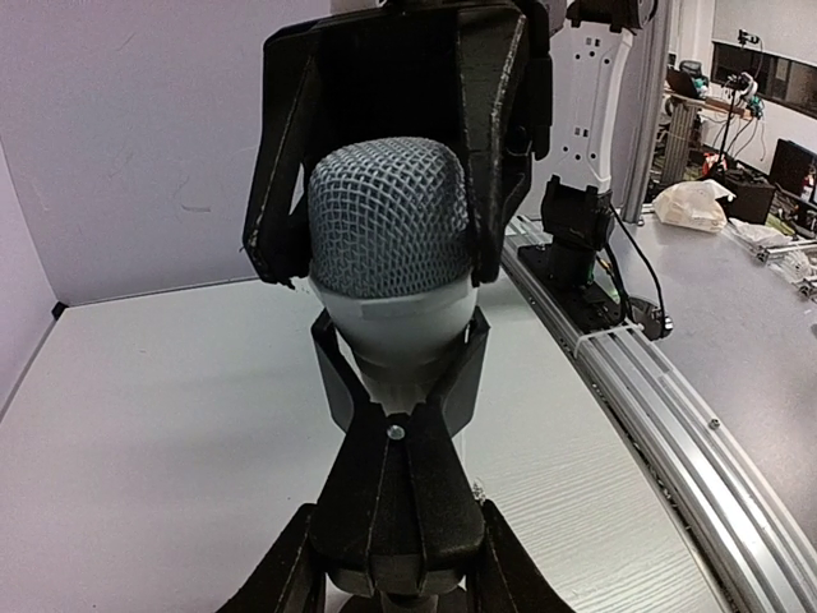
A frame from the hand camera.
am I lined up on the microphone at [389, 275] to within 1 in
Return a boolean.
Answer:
false
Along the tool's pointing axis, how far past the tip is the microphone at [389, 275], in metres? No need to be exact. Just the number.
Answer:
0.03
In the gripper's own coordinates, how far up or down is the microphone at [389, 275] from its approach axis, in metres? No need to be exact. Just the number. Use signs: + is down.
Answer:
-0.05
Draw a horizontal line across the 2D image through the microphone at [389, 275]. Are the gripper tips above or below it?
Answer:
below
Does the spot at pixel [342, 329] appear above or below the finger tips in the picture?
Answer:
above
